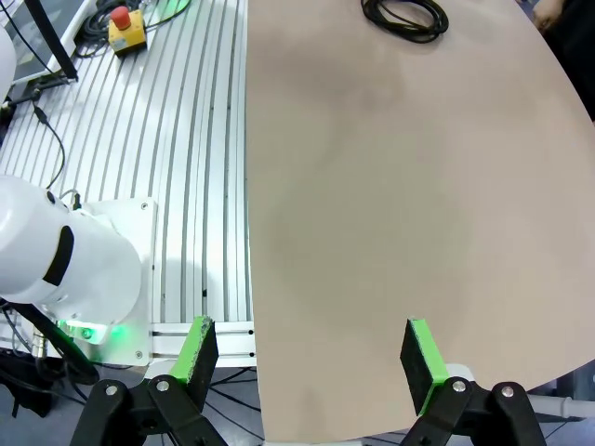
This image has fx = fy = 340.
I need to know which is nearer the camera, the spot at (453, 293) or the spot at (481, 114).
spot at (453, 293)

What's the straight distance from the spot at (481, 114) over to the spot at (453, 293) (millimetres)?
246

Which is nearest the camera out of the spot at (569, 164) and the spot at (439, 336)?
spot at (439, 336)

Along the viewing direction, how far away is the spot at (169, 249) (millimetres)?
457

Of the spot at (41, 285) and the spot at (435, 158), which is a longer way from the camera?
spot at (435, 158)

